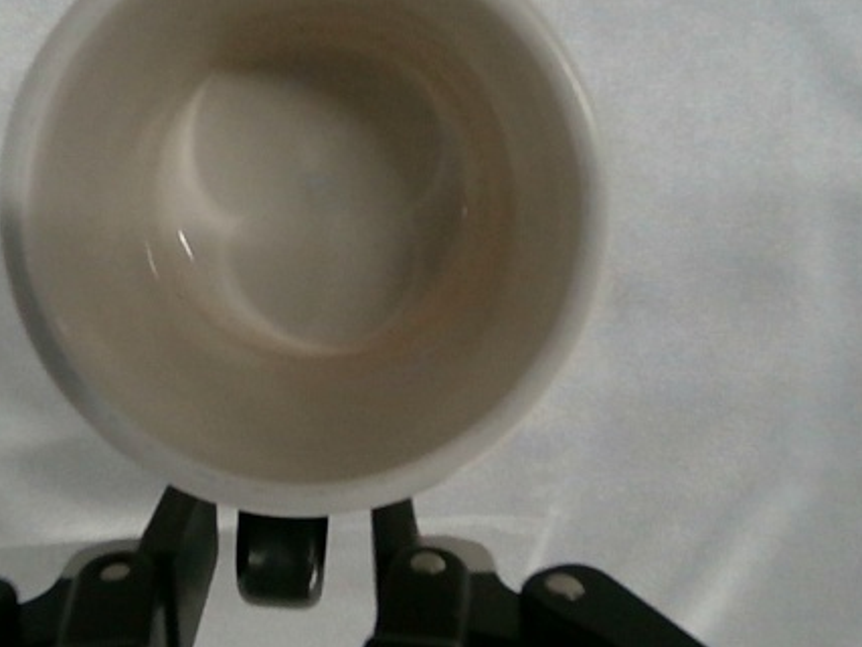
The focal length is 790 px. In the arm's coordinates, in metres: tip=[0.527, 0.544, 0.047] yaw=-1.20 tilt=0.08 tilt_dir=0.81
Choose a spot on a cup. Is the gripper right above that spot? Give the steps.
Cup: at (304, 195)
Spot straight below the gripper: (291, 498)
Error right in the picture ≈ 0.002 m
Error up in the picture ≈ 0.064 m
Picture right, in the arm's axes = (cos(yaw), sin(yaw)) = (cos(-1.20), sin(-1.20)) = (0.362, -0.932)
Picture up, in the arm's axes = (-sin(yaw), cos(yaw)) = (0.932, 0.362)
Move = error right * picture right + error up * picture up = 0.002 * (0.362, -0.932) + 0.064 * (0.932, 0.362) = (0.060, 0.021) m
Goal = tip + move = (0.527, 0.544) + (0.060, 0.021) = (0.587, 0.565) m
Length of the move = sqrt(0.060^2 + 0.021^2) = 0.064 m
Lined up (within 0.02 m)? 0.064 >= 0.02, so no
